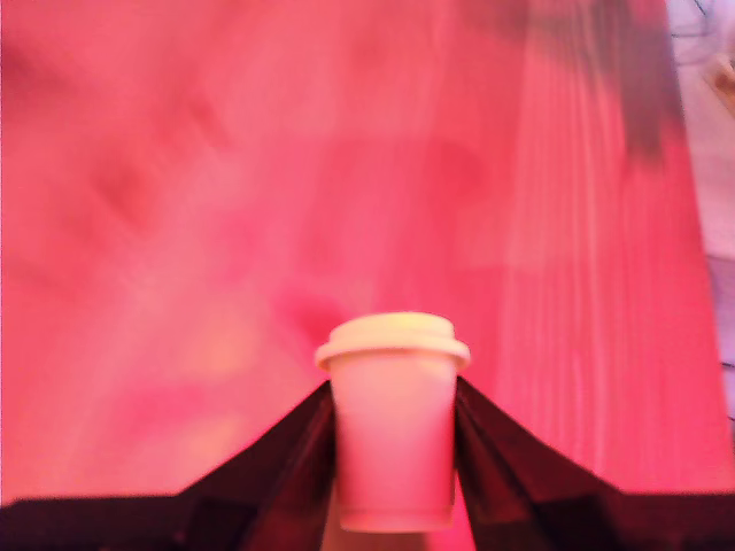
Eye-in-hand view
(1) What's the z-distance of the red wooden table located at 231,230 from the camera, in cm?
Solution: 19
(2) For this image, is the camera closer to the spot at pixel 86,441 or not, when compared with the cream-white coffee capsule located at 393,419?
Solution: no
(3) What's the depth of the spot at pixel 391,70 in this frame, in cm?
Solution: 25
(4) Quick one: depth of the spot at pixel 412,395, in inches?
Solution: 4
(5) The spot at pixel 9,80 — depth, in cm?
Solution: 21
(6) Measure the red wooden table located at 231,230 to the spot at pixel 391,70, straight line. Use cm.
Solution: 12
